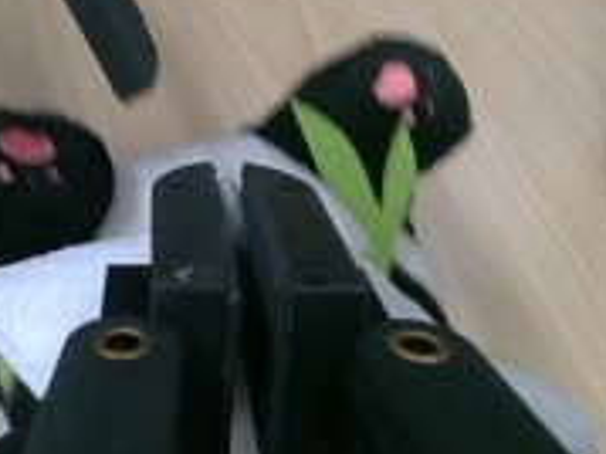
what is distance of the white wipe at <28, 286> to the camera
10.8 centimetres.

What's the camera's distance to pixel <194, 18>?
36.3 centimetres.

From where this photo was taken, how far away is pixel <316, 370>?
7.8 centimetres.

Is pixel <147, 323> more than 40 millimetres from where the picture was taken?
Yes.

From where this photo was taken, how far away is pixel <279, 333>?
7.8 centimetres.

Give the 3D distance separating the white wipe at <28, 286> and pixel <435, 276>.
22.5 centimetres.

